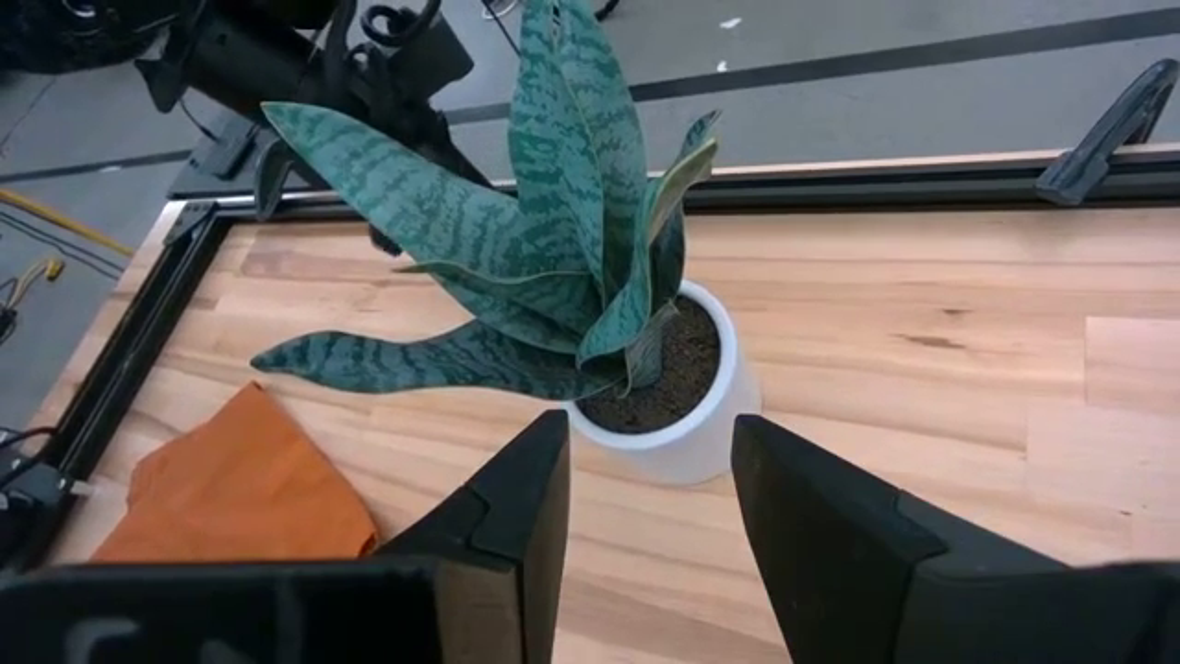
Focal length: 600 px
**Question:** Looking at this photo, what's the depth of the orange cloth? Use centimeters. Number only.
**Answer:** 47.7

